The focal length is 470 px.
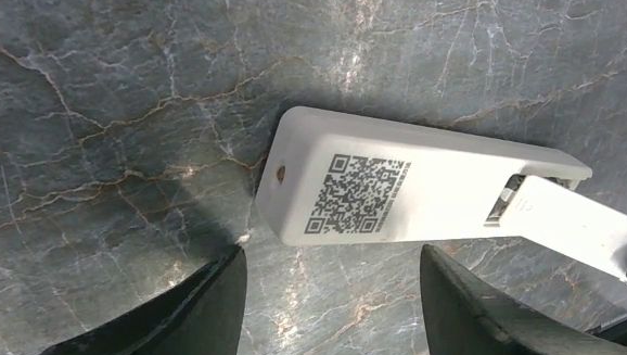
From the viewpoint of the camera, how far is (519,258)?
0.256m

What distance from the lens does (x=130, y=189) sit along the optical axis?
122 mm

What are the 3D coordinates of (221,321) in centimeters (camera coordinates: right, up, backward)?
(-2.2, -3.5, -11.4)

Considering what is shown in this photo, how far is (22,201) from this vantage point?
110 millimetres

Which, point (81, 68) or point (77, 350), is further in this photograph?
point (81, 68)

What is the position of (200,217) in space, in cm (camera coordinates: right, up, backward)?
(-3.2, -1.2, -13.7)

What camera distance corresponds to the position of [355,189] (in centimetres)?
12.9

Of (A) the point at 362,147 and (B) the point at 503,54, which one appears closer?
(A) the point at 362,147

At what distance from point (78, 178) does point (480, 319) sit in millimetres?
95

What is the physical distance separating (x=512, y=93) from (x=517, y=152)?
23 millimetres

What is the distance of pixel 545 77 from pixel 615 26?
0.129ft

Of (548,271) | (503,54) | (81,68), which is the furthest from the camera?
(548,271)

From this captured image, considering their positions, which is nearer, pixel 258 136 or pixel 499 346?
pixel 499 346

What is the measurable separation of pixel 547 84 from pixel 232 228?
0.443ft

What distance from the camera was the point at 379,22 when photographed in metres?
0.131

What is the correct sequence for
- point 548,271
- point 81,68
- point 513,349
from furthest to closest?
point 548,271, point 81,68, point 513,349

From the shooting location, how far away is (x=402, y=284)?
0.688ft

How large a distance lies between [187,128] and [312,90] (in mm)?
36

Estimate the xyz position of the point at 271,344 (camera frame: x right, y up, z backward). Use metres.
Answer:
(-0.016, -0.067, -0.185)

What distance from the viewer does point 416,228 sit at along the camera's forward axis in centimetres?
15.3

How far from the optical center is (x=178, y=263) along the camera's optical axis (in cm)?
14.1

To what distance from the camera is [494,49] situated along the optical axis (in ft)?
0.521
